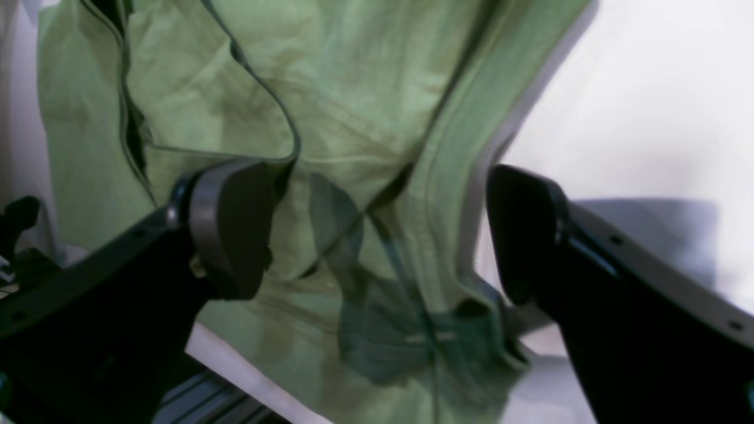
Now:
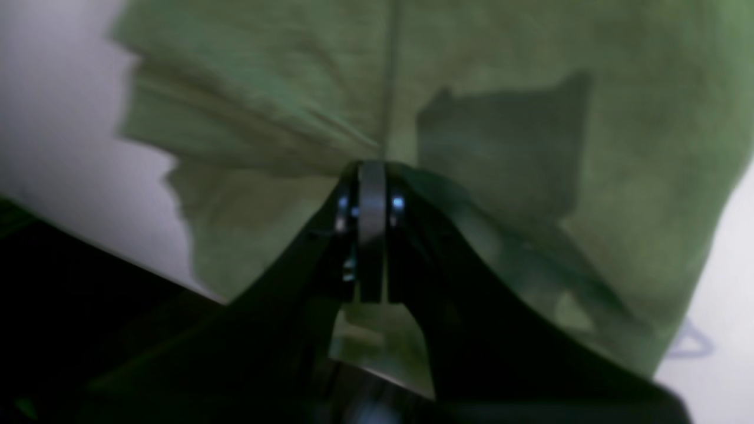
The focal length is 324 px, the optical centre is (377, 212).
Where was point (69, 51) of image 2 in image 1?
[20, 140]
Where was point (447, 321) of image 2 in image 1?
on the gripper
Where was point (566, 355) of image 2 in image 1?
on the gripper
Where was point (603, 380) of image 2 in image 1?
on the gripper
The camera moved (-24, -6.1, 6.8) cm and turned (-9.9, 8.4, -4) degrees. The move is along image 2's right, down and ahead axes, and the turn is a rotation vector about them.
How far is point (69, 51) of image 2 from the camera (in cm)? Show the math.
Same point in image 1: (20, 140)
Lens distortion: too large to triangulate
Depth ≈ 20.3 cm
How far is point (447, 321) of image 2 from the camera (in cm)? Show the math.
Same point in image 1: it moves with the camera, so can't triangulate
Depth ≈ 6.8 cm
